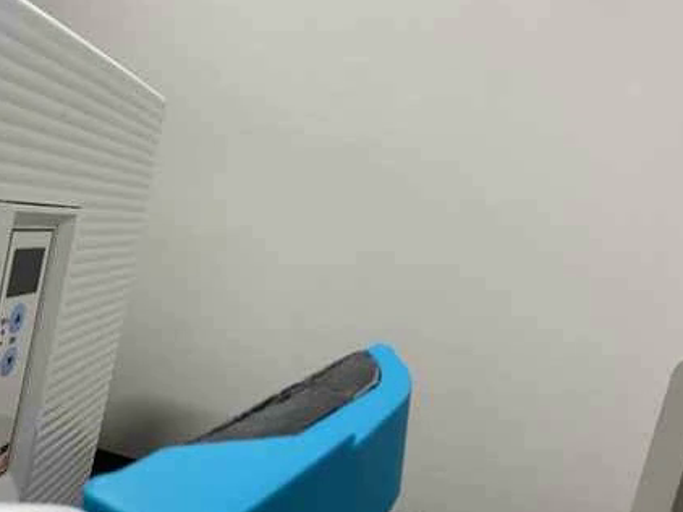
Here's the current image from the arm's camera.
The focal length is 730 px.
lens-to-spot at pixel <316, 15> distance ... 106.8 cm
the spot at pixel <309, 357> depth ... 108.5 cm
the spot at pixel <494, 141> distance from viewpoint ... 103.5 cm
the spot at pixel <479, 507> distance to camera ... 105.2 cm
